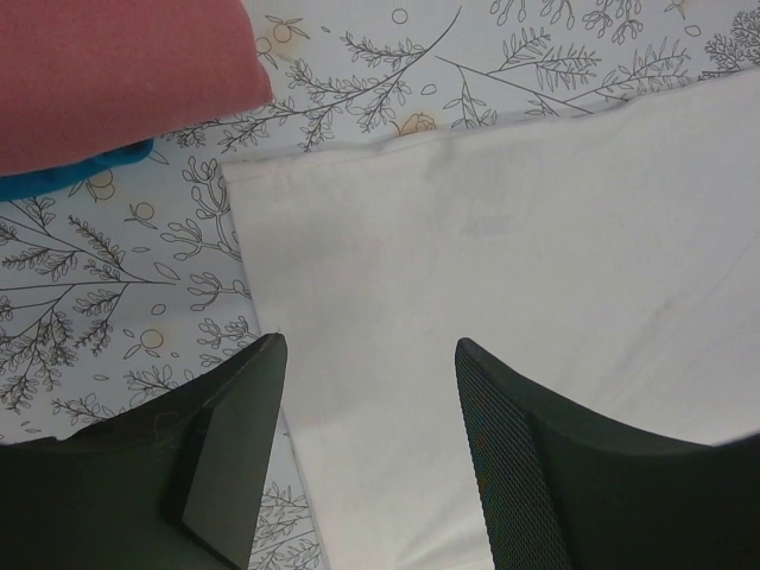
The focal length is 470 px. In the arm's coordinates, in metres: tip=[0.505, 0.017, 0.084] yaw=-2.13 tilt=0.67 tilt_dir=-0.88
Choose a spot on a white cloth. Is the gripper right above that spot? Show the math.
White cloth: pixel (587, 246)
Spot straight below the gripper: (333, 293)
Gap right in the image ≈ 0.129 m
Gap up in the image ≈ 0.018 m
Image right, in the arm's axes = (cos(yaw), sin(yaw)) = (cos(-2.13), sin(-2.13)) = (-0.531, -0.848)
Image up, in the arm's axes = (-sin(yaw), cos(yaw)) = (0.848, -0.531)
Move = gap right * image right + gap up * image up = 0.129 * (-0.531, -0.848) + 0.018 * (0.848, -0.531) = (-0.053, -0.119) m
Target = tip + move = (0.505, 0.017) + (-0.053, -0.119) = (0.452, -0.102) m
Length of the move = sqrt((-0.053)^2 + (-0.119)^2) = 0.130 m
Lined up (within 0.02 m)? 0.130 >= 0.02, so no
